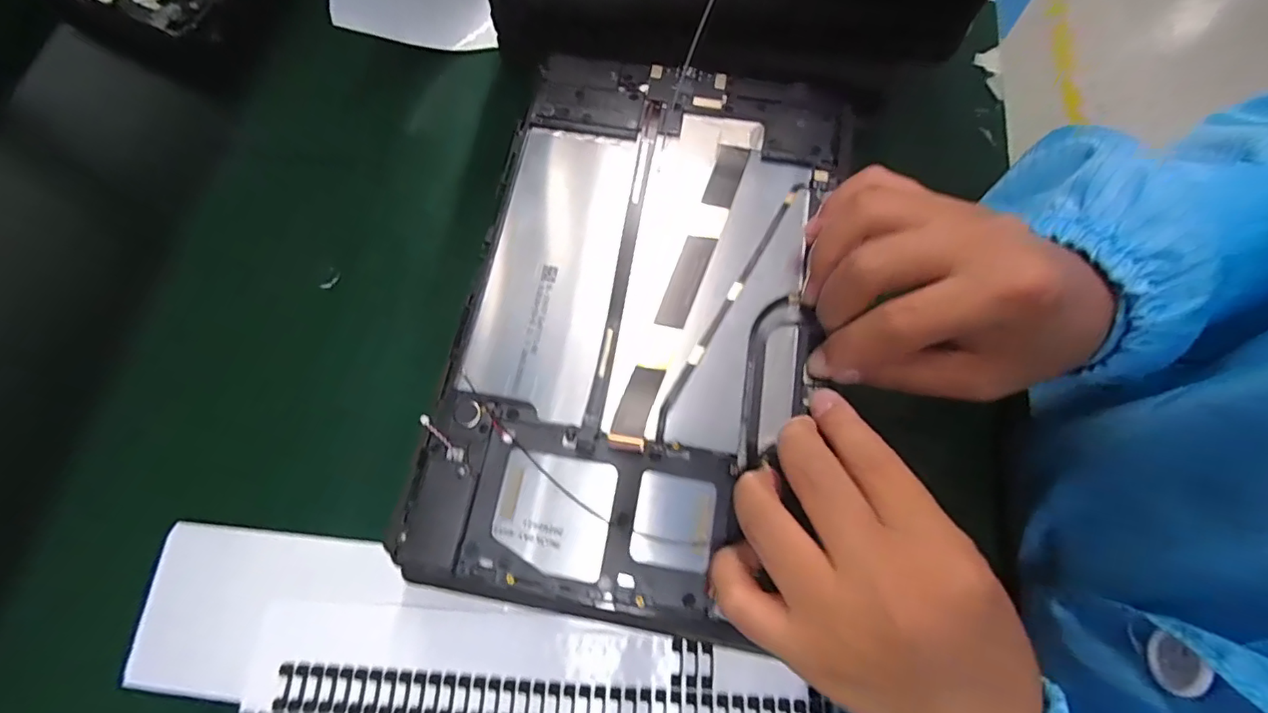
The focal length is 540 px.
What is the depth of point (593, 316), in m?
0.224
